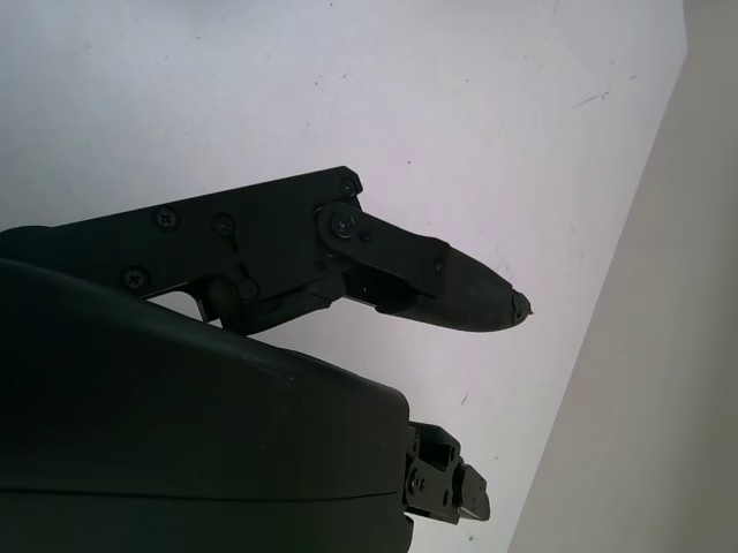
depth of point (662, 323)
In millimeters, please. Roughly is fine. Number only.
565
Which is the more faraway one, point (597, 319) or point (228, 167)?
point (597, 319)
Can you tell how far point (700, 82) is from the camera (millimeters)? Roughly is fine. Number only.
652
